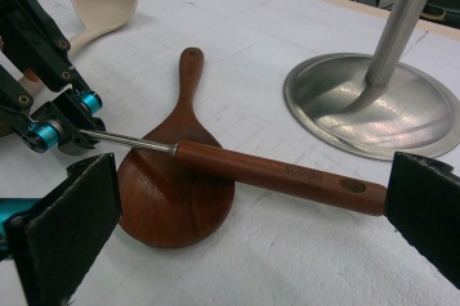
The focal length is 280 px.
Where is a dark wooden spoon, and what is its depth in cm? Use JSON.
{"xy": [168, 190], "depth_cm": 16.9}
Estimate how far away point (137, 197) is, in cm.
16.5
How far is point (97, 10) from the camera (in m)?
0.348
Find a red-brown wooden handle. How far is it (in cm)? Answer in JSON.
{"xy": [284, 174], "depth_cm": 15.7}
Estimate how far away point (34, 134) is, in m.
0.165
